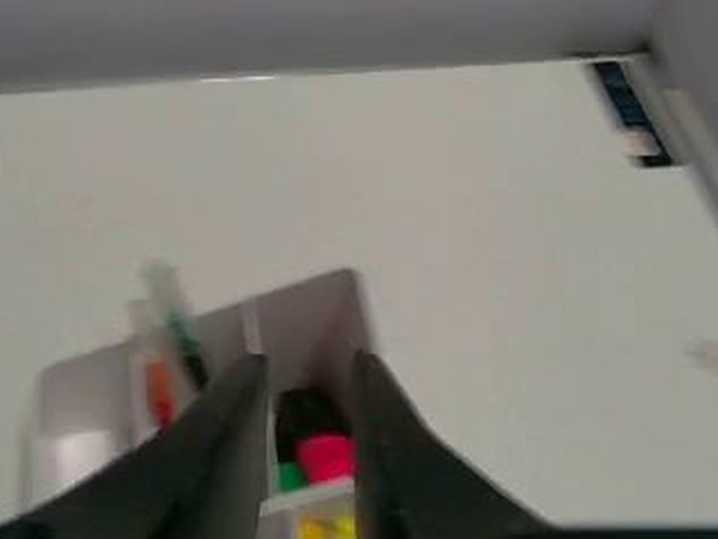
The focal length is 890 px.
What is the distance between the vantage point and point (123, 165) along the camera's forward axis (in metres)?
0.579

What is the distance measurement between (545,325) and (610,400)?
0.060 metres

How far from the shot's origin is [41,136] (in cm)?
58.5

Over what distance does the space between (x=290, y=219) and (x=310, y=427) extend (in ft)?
0.629

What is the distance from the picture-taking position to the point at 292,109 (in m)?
0.630

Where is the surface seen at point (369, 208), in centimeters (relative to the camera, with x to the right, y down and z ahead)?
(0.7, -4.0, 58.5)

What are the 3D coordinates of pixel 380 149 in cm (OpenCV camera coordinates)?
(1.5, -8.3, 61.7)

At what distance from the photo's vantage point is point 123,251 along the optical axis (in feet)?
1.768

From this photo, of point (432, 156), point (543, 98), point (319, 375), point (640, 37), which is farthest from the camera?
point (640, 37)

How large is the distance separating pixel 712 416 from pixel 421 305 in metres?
0.185

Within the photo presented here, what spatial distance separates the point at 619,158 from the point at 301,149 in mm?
231

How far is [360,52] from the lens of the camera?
0.717 m

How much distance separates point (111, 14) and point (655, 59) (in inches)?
17.03

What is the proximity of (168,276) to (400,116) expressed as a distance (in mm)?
214

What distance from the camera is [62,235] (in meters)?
0.541

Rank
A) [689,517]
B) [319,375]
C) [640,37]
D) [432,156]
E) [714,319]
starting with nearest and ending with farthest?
[319,375]
[689,517]
[714,319]
[432,156]
[640,37]

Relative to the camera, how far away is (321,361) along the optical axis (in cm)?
44.0

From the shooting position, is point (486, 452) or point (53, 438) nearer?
point (53, 438)

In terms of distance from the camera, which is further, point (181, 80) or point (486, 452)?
point (181, 80)

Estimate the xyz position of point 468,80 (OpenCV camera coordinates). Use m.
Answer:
(0.083, -0.143, 0.672)

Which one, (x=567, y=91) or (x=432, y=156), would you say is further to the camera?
(x=567, y=91)

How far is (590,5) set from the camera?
735mm

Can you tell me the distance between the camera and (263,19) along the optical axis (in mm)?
669
